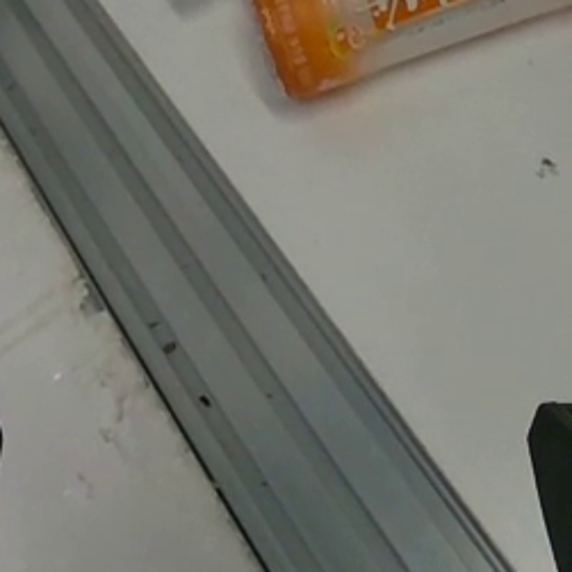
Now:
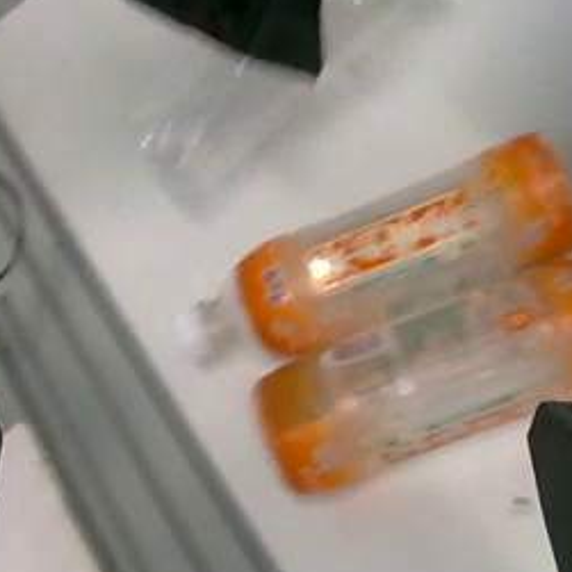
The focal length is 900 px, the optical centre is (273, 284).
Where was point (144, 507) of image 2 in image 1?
[120, 192]
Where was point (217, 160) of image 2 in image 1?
out of view
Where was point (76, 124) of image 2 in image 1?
out of view
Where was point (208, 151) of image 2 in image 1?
out of view
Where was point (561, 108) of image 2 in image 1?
out of view
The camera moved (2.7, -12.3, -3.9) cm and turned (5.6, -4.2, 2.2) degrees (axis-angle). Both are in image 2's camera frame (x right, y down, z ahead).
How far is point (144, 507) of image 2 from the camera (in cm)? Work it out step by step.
Match in image 1: (120, 192)
Lens distortion: small
With the camera's turn undone = (120, 192) rotated by (-5.6, 4.2, -2.2) degrees = (186, 285)
Disparity in y = 285 − 507 = -222 px
Pixels from centre = 285 − 284 = 1 px
Depth = (focal length × move down − pixels from centre × move ahead) ÷ disparity = (900 × (-12.3) − 1 × (-3.9)) ÷ (-222) = (-11070 − (-3.9)) ÷ (-222) = -11066.1 ÷ (-222) = 49.8 cm
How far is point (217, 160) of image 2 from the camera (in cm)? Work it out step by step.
Match in image 1: out of view, so can't triangulate
Estimated depth ≈ 58.7 cm
